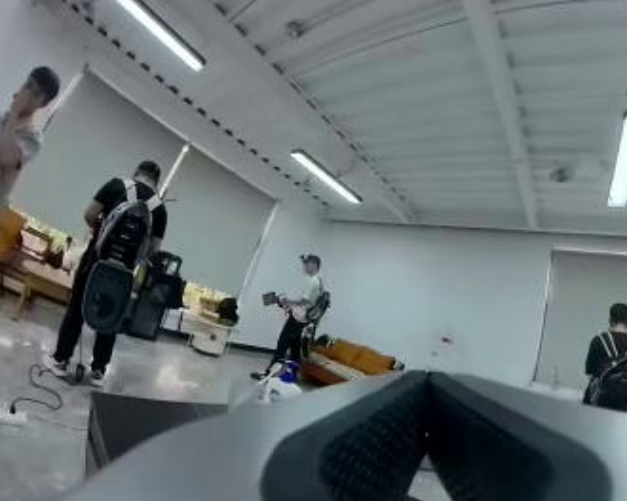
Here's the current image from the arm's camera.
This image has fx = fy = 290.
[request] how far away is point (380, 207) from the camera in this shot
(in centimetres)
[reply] 467 centimetres
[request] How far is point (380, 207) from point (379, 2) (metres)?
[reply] 3.42 metres
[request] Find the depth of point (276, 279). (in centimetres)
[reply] 520 centimetres
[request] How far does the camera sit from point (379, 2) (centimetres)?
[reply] 146 centimetres
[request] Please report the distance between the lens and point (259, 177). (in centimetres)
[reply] 479 centimetres
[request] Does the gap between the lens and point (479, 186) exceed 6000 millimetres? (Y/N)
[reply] N
